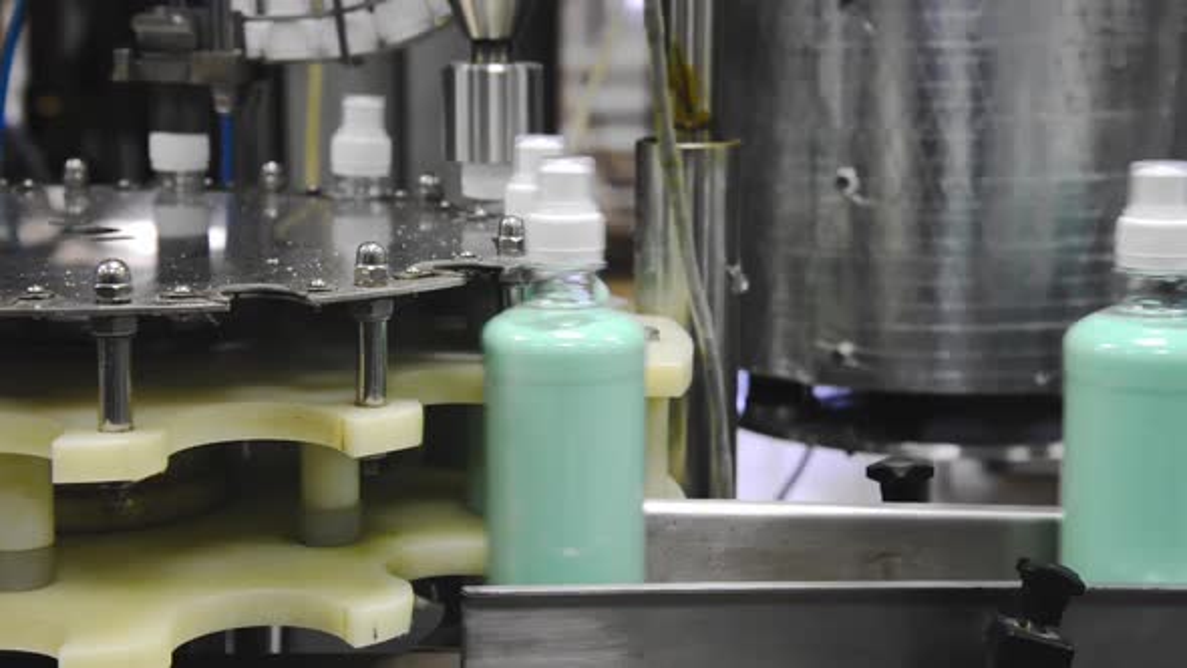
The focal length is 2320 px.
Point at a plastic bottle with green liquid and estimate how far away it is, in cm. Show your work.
Position in the image: (564, 407)
Opposite edges: (564, 157), (564, 580)
Apparent size = 580 - 157 = 423 px
True size ≈ 18.2 cm
Depth = focal length × true size / apparent size = 2320 × 18.2 / 423 = 99.8 cm
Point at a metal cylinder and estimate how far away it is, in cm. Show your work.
Position in the image: (672, 290)
Opposite edges: (685, 145), (705, 495)
Apparent size = √((705 - 685)² + (495 - 145)²) = 351 px
True size ≈ 18.6 cm
Depth = focal length × true size / apparent size = 2320 × 18.6 / 351 = 122.9 cm
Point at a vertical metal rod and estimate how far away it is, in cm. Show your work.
Position in the image: (113, 347)
Opposite edges: (113, 260), (115, 431)
Apparent size = √((115 - 113)² + (431 - 260)²) = 171 px
True size ≈ 7.1 cm
Depth = focal length × true size / apparent size = 2320 × 7.1 / 171 = 96.3 cm
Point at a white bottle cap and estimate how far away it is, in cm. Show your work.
Position in the image: (566, 216)
Opposite edges: (564, 266), (568, 157)
Apparent size = √((568 - 564)² + (266 - 157)²) = 109 px
True size ≈ 4.6 cm
Depth = focal length × true size / apparent size = 2320 × 4.6 / 109 = 97.9 cm
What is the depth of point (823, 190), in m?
1.367
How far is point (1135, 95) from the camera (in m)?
1.332
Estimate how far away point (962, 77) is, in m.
1.318
